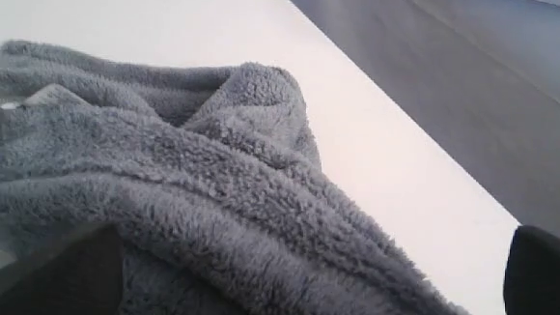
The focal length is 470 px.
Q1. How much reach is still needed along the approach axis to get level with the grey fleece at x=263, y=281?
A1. ~0.009 m.

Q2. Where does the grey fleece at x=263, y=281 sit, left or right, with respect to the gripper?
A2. Left.

